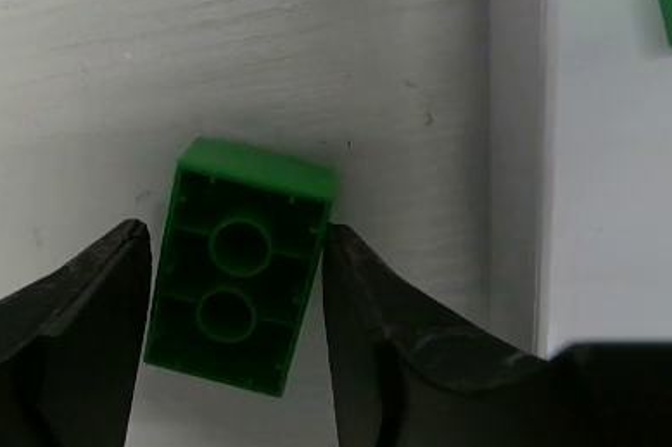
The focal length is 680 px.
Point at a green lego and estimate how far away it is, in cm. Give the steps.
Position in the image: (249, 207)
Edges: (206, 378), (263, 151)
Apparent span = √((263 - 206)² + (378 - 151)²) = 234 px
Physical span ≈ 5.0 cm
Distance = focal length · physical span / apparent span = 680 · 5.0 / 234 = 14.5 cm
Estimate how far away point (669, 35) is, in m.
0.131
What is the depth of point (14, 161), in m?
0.163
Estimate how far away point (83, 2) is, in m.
0.149
